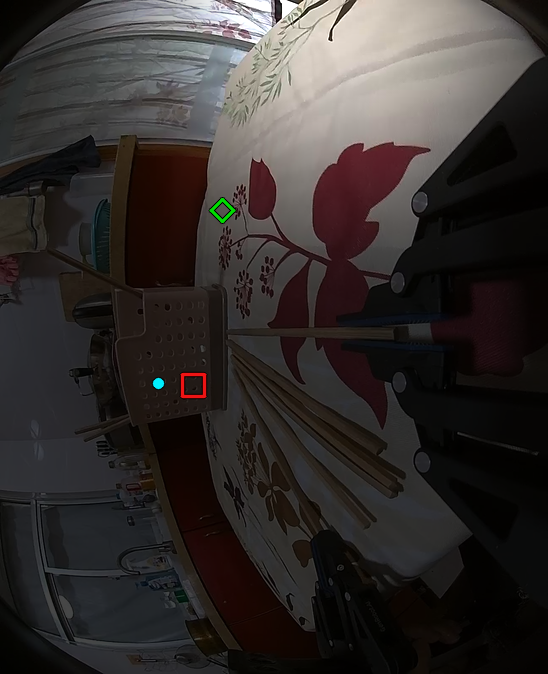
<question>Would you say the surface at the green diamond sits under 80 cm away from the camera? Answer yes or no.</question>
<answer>yes</answer>
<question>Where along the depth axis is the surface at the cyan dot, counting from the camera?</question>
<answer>29.8 cm</answer>
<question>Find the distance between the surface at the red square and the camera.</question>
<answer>32.9 cm</answer>
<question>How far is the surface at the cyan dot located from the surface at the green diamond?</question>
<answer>24.2 cm</answer>
